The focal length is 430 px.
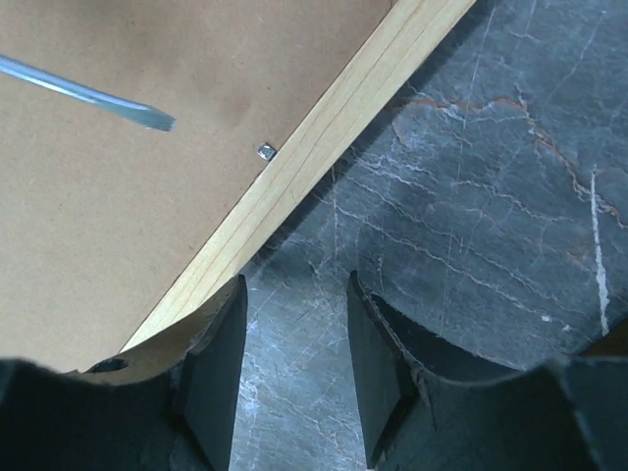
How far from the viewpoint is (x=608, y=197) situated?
12.7 cm

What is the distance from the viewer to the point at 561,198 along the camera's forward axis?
130 millimetres

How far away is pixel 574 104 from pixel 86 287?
0.612 feet

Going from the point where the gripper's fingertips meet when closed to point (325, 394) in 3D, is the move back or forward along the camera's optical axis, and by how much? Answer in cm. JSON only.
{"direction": "forward", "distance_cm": 2.3}

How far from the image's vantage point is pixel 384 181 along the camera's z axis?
0.140 meters

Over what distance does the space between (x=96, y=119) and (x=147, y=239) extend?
47 mm

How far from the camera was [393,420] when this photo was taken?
0.236ft

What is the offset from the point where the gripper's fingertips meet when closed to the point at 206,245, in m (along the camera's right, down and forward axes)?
(-0.033, -0.014, 0.004)

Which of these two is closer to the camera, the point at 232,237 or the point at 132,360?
the point at 132,360

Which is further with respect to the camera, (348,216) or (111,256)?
(111,256)

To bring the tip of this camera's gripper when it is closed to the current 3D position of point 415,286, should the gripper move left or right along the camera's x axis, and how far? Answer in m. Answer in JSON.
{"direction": "right", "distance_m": 0.041}

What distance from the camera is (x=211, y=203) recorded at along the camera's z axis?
15.0 centimetres

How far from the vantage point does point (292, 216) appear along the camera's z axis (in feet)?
0.494

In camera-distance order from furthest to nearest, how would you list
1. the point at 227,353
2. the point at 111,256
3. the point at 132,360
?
the point at 111,256 → the point at 227,353 → the point at 132,360

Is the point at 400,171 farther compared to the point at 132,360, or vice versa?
the point at 400,171

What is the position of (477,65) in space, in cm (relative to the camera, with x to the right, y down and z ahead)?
(4.7, -4.9, 12.3)

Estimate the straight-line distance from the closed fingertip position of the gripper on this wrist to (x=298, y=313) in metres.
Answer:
0.018

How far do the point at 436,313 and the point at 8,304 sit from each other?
0.607 feet

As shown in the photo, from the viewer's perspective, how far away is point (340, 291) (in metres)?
0.156

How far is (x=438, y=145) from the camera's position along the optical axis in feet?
0.435

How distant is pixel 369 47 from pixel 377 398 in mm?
93

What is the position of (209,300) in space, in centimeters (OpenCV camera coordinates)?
(-2.9, 1.8, 11.6)

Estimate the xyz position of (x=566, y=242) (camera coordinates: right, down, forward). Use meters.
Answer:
(0.078, 0.002, 0.133)

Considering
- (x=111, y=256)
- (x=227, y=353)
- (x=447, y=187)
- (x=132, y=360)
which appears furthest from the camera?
(x=111, y=256)

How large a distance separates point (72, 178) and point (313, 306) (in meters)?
0.104

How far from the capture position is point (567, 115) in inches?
4.82

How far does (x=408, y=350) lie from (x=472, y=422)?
0.035 meters
